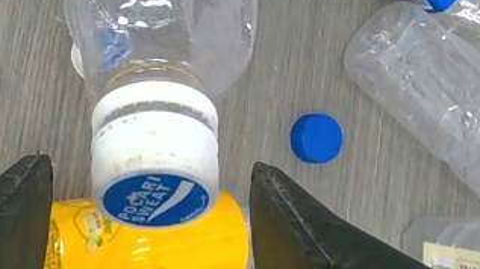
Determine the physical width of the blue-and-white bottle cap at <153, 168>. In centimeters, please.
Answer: 2.8
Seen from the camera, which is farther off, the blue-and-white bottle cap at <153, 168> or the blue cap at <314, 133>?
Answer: blue cap
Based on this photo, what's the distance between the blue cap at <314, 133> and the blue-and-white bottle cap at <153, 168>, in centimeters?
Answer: 26.6
